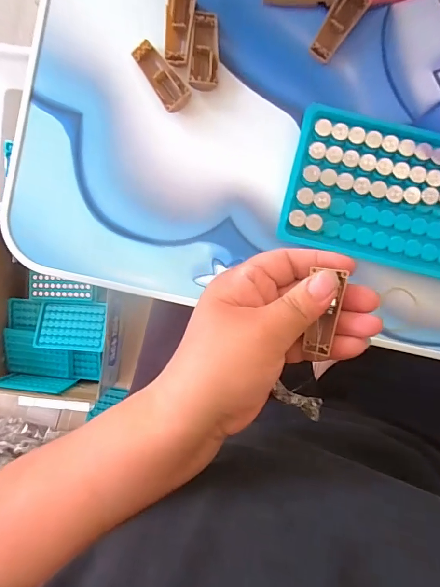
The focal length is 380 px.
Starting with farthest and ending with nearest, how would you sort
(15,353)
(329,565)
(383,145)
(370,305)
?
(15,353) → (383,145) → (370,305) → (329,565)

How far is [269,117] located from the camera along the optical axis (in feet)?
0.894

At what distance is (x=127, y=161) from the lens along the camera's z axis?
0.891 feet

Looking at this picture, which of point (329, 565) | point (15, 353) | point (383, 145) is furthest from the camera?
point (15, 353)

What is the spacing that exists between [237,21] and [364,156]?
0.131 meters

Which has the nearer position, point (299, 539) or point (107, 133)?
point (299, 539)

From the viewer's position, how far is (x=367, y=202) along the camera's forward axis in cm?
26.7

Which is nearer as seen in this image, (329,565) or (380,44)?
(329,565)

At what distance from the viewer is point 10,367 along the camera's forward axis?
73.8 cm

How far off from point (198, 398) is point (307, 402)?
99 millimetres

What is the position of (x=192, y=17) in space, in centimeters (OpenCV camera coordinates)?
(-1.9, -18.9, 26.2)

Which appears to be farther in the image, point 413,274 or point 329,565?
point 413,274

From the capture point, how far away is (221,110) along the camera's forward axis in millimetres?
275

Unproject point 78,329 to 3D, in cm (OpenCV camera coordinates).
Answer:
(-27.4, 7.0, 74.2)

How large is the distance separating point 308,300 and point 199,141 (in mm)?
145

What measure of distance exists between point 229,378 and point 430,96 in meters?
0.246

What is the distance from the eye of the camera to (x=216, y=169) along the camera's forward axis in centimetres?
27.4

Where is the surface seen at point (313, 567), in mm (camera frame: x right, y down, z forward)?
(42, 123, 172)

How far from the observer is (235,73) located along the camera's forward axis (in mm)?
272

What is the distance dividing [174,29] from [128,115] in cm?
6.7

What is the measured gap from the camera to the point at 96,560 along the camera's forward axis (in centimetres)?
18.7

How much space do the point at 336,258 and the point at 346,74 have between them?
0.142 m

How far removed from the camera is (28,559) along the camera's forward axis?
0.197m
